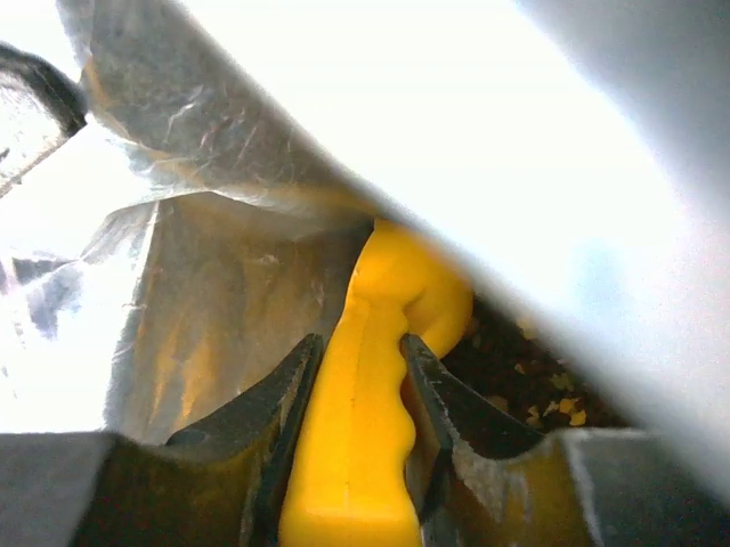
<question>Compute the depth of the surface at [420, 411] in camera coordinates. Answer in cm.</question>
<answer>9.1</answer>
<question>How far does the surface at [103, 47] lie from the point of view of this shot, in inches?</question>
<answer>3.3</answer>
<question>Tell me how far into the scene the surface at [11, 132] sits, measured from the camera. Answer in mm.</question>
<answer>84</answer>
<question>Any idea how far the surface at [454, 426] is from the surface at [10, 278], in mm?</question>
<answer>125</answer>
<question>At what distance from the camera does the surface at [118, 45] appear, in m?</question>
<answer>0.085</answer>
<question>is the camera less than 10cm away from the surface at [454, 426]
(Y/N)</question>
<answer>Y</answer>
